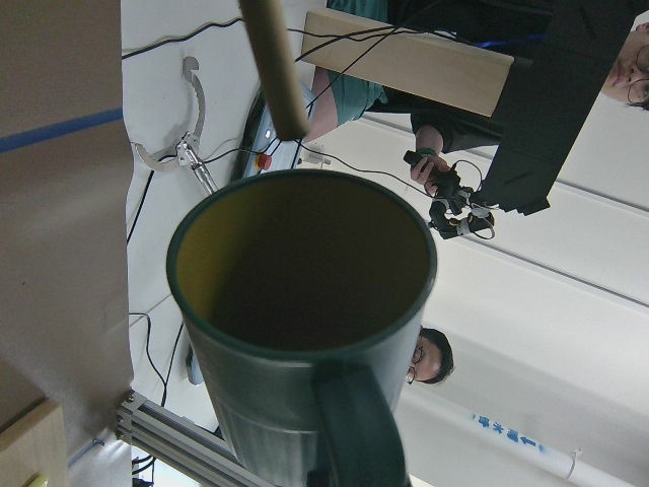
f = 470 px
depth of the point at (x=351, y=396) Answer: 0.103 m.
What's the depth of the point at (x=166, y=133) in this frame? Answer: 0.653 m.
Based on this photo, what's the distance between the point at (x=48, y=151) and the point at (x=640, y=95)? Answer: 1.335 m.
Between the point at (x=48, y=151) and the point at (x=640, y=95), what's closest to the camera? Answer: The point at (x=48, y=151).
